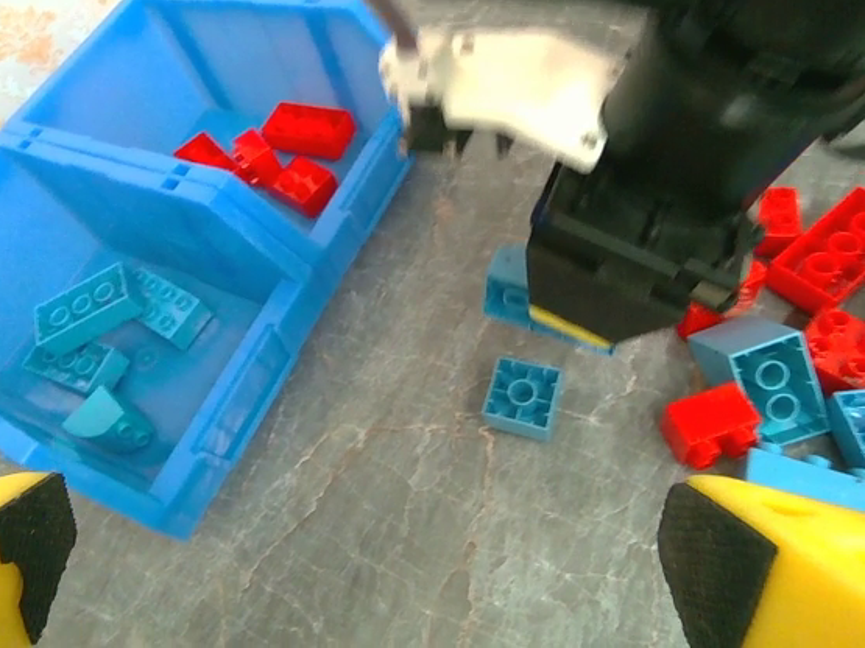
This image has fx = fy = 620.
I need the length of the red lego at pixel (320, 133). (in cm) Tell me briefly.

About 6.8 centimetres.

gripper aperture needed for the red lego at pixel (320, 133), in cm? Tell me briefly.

roughly 3.6 centimetres

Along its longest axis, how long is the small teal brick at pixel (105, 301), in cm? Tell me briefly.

Roughly 6.9 centimetres.

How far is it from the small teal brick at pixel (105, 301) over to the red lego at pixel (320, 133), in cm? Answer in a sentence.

That's roughly 18.7 centimetres.

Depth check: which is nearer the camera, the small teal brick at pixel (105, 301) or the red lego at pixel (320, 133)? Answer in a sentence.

The nearer one is the small teal brick.

